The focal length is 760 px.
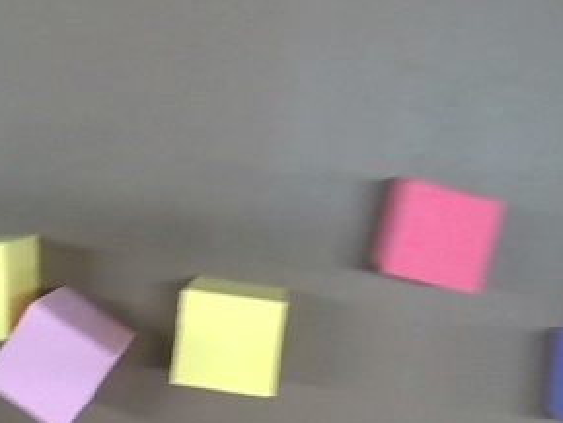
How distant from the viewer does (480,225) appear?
458 millimetres

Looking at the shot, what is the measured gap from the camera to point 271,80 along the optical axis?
51.4 cm

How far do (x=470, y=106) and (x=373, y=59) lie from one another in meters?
0.073

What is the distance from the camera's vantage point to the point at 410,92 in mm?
513

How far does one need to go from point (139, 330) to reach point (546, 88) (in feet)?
1.066

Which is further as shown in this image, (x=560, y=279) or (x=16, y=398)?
(x=560, y=279)

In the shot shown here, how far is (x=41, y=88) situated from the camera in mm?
516

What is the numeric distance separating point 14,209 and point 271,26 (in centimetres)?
21.4

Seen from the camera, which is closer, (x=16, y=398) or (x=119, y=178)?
(x=16, y=398)

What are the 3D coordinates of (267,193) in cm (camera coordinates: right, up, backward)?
(-0.9, 1.2, -51.7)

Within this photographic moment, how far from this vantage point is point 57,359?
18.15 inches

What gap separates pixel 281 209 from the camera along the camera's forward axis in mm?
518

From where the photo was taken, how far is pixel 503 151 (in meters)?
0.514

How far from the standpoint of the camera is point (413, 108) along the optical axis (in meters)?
0.513

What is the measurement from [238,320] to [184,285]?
7.5cm

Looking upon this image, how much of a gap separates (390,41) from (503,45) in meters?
0.077

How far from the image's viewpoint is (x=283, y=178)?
51.7 cm

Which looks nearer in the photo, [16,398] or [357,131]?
[16,398]

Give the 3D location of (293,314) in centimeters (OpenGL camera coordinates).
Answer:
(0.8, -7.2, -52.1)

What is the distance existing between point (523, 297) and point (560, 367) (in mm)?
54

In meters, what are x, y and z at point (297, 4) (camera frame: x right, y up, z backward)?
(0.011, 0.137, -0.511)
